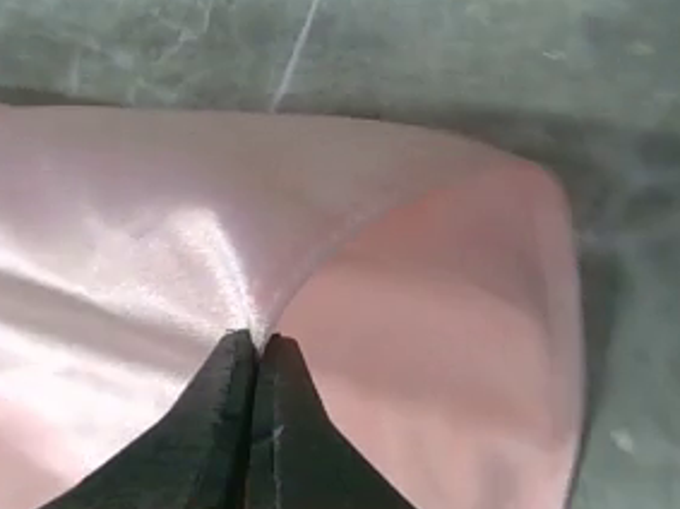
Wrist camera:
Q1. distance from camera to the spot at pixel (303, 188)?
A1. 0.262 metres

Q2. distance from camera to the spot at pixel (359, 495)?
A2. 0.085 metres

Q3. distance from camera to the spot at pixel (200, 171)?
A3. 0.283 metres

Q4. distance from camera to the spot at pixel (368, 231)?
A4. 0.261 metres

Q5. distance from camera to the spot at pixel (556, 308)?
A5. 0.249 metres

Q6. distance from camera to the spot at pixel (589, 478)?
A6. 0.258 metres

